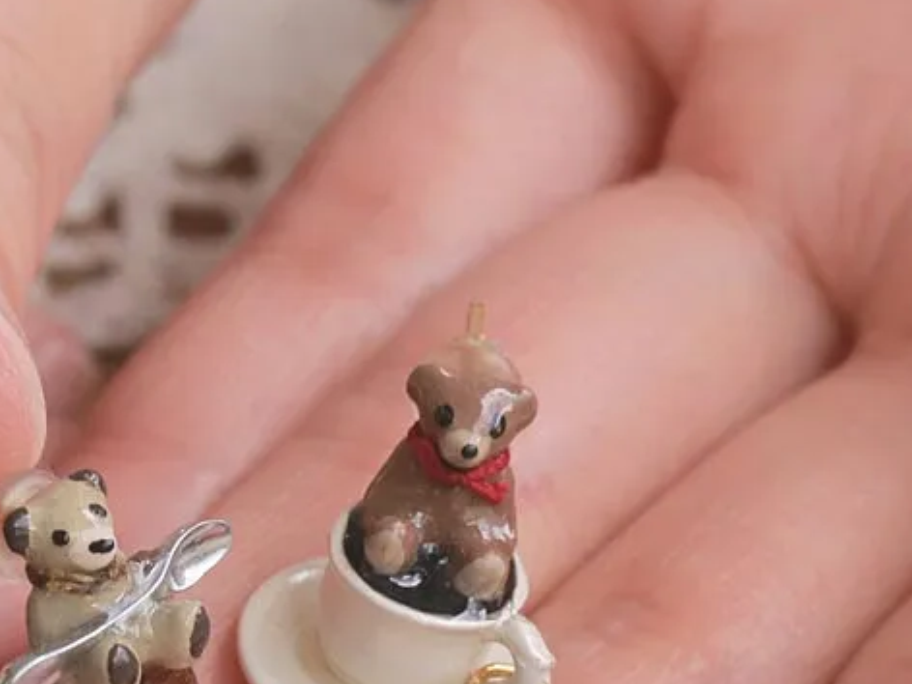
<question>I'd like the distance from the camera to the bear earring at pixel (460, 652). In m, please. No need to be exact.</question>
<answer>0.17 m</answer>
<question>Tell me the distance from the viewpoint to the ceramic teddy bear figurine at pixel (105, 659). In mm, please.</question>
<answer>161 mm</answer>
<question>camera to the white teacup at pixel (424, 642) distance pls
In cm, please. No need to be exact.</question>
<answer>17 cm</answer>
